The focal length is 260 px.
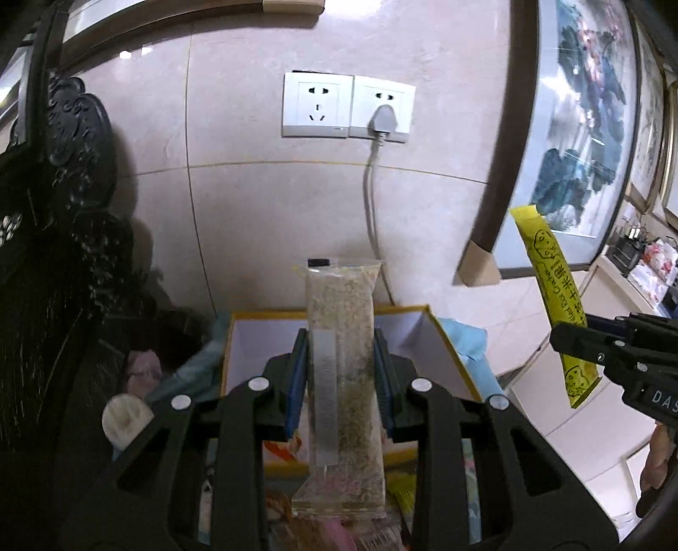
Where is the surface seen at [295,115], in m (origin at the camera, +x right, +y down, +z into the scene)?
(-0.053, -0.192, 0.277)

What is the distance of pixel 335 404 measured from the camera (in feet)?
0.312

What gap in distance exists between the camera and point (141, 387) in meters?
0.322

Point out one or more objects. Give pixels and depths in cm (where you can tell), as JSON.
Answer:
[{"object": "clear-wrapped grain bar", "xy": [342, 339]}, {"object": "yellow-rimmed white box", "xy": [250, 335], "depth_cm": 39.3}, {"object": "plugged grey cable", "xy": [371, 204]}]

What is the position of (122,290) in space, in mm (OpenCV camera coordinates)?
(-313, 28, 281)

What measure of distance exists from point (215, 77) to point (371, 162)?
243 millimetres

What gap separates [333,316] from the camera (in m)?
0.106

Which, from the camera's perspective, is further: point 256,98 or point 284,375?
point 256,98

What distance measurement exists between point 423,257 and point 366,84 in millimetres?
307

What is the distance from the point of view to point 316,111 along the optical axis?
0.916 feet

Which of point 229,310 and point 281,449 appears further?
point 229,310

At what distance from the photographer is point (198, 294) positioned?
41.0cm

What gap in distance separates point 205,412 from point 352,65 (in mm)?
361

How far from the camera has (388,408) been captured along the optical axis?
0.071 metres

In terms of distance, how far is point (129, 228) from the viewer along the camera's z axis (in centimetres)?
24.5

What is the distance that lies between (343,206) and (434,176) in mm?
150

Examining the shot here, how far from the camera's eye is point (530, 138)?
302 millimetres

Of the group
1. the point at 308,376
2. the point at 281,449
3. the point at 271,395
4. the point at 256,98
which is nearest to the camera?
the point at 271,395
